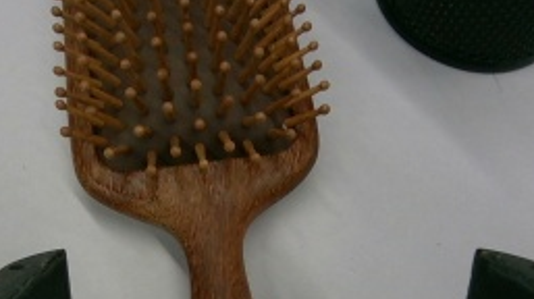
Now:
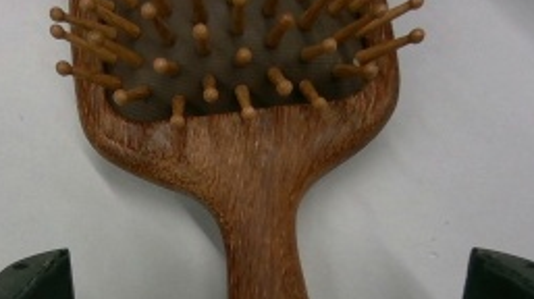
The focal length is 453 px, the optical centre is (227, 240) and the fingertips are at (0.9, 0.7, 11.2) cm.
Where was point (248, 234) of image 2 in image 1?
[205, 255]
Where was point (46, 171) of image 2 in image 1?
[45, 210]
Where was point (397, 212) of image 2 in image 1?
[323, 239]
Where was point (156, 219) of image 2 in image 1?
[134, 247]
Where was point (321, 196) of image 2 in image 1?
[263, 226]
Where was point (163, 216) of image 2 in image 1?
[139, 245]
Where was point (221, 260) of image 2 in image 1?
[186, 277]
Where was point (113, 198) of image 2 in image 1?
[99, 231]
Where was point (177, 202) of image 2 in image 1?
[151, 233]
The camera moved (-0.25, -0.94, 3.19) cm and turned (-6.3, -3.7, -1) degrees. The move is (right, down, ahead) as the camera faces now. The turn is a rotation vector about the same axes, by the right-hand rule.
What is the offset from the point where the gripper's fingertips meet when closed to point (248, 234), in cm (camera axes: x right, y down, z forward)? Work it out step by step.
In image 1: (205, 255)
Lens distortion: small
With the camera's turn undone = (205, 255) rotated by (6.3, 3.7, 1) degrees = (234, 205)
Disparity in y = 205 - 234 = -29 px
Pixels from centre = 205 - 240 = -35 px
Depth = (focal length * move down - pixels from centre * move ahead) / disparity = (453 * (-0.94) - (-35) * 3.19) / (-29) = (-425.82 - (-111.65)) / (-29) = -314.17 / (-29) = 10.8 cm
Right of the camera = (x - centre x) * depth / focal length = (248 - 227) * 10.8 / 453 = 0.5 cm
Down from the camera = (y - centre y) * depth / focal length = (234 - 240) * 10.8 / 453 = -0.1 cm
From the fingertips = (right, down, depth) - fingertips = (0.5, -0.1, 10.8) - (0.9, 0.7, 11.2) = (-0.4, -0.8, -0.4) cm
If I closed now, would that point be between the fingertips? yes
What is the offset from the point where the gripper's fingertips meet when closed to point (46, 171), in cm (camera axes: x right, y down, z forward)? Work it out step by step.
In image 1: (45, 210)
Lens distortion: small
With the camera's turn undone = (45, 210) rotated by (6.3, 3.7, 1) degrees = (77, 158)
Disparity in x = 77 - 46 = 31 px
Pixels from centre = 77 - 227 = -150 px
Depth = (focal length * move right - pixels from centre * move ahead) / disparity = (453 * (-0.25) - (-150) * 3.19) / 31 = (-113.25 - (-478.5)) / 31 = 365.25 / 31 = 11.8 cm
Right of the camera = (x - centre x) * depth / focal length = (46 - 227) * 11.8 / 453 = -4.7 cm
Down from the camera = (y - centre y) * depth / focal length = (171 - 240) * 11.8 / 453 = -1.8 cm
From the fingertips = (right, down, depth) - fingertips = (-4.7, -1.8, 11.8) - (0.9, 0.7, 11.2) = (-5.6, -2.5, 0.6) cm
If I closed now, would that point be between the fingertips? no
